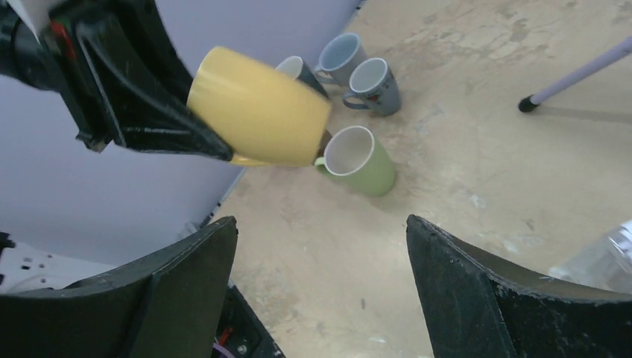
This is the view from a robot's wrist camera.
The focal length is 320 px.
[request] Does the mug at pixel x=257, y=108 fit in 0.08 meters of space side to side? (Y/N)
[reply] N.
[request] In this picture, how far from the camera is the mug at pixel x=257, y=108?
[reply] 235 millimeters.
